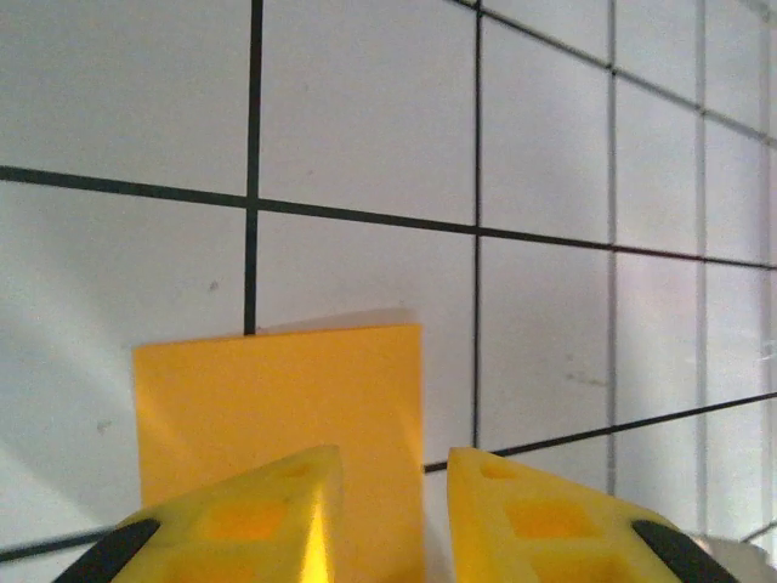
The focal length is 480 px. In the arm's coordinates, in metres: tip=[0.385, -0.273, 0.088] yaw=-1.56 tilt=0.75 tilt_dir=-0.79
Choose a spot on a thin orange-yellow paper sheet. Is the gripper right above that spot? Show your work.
Thin orange-yellow paper sheet: pixel (227, 406)
Where the gripper would land: (259, 405)
Error right in the picture ~ -0.010 m
Error up in the picture ~ 0.000 m
Picture right, in the arm's axes = (cos(yaw), sin(yaw)) = (cos(-1.56), sin(-1.56)) = (0.011, -1.000)
Picture up, in the arm's axes = (-sin(yaw), cos(yaw)) = (1.000, 0.011)
Move = error right * picture right + error up * picture up = -0.010 * (0.011, -1.000) + 0.000 * (1.000, 0.011) = (0.000, 0.010) m
Goal = tip + move = (0.385, -0.273) + (0.000, 0.010) = (0.385, -0.263) m
Distance to move = sqrt(0.000**2 + 0.010**2) = 0.010 m
Lined up (within 0.02 m)? 0.010 < 0.02, so yes
